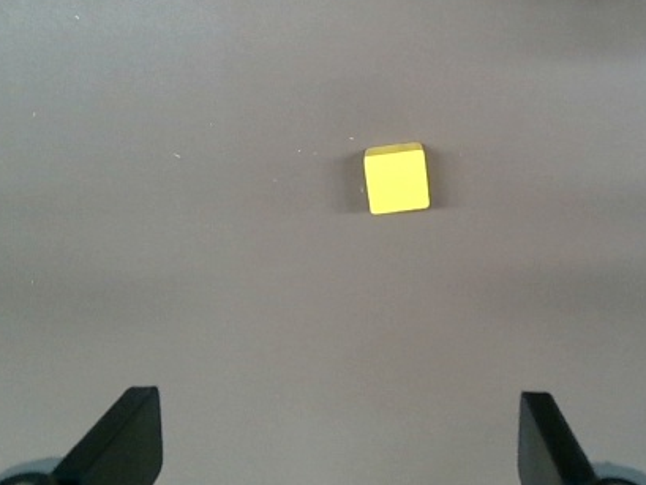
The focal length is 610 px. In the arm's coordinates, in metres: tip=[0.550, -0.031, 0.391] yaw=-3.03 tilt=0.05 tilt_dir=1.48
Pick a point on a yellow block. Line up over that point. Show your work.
Yellow block: pixel (394, 166)
Going straight down, the gripper lands at: (372, 191)
Offset right in the image ≈ 0.017 m
Offset up in the image ≈ 0.019 m
Image right, in the arm's axes = (cos(yaw), sin(yaw)) = (cos(-3.03), sin(-3.03)) = (-0.994, -0.111)
Image up, in the arm's axes = (-sin(yaw), cos(yaw)) = (0.111, -0.994)
Move = offset right × image right + offset up × image up = 0.017 × (-0.994, -0.111) + 0.019 × (0.111, -0.994) = (-0.015, -0.021) m
Goal = tip + move = (0.550, -0.031) + (-0.015, -0.021) = (0.535, -0.052) m
Length of the move = √((-0.015)² + (-0.021)²) = 0.026 m
Lined up to begin with (within 0.02 m)? 0.026 ≥ 0.02, so no
